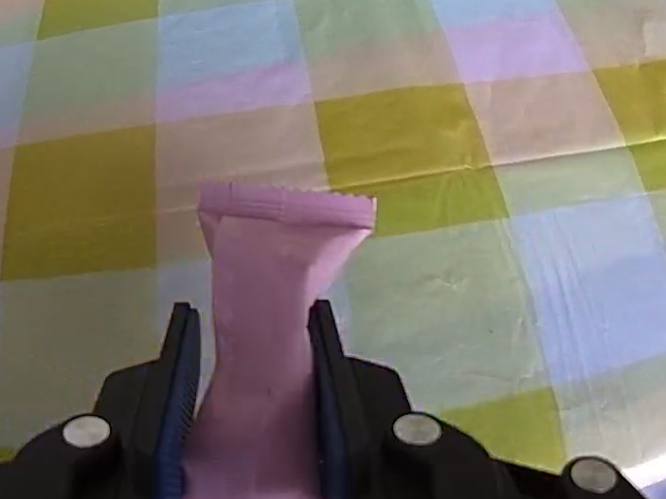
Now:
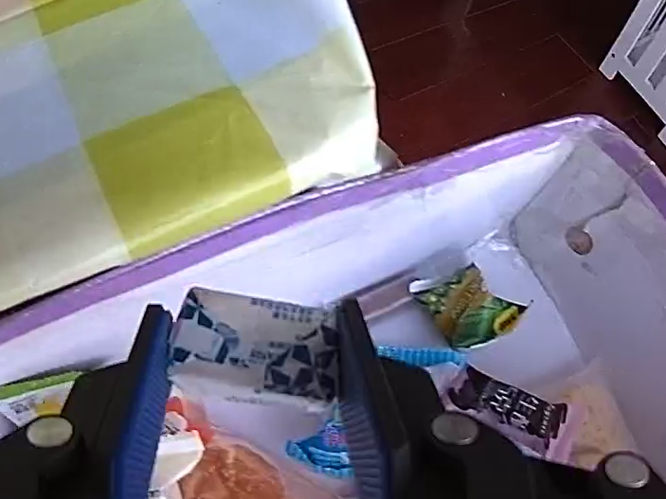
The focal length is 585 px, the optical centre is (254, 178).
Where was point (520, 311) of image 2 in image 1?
out of view
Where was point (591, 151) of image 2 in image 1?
out of view
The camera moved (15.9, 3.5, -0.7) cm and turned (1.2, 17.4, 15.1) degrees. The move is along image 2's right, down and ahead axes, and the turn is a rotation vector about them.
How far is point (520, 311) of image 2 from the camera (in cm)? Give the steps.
In image 1: out of view, so can't triangulate
Estimated depth ≈ 27.6 cm
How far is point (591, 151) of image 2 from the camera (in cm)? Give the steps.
In image 1: out of view, so can't triangulate
Estimated depth ≈ 23.7 cm
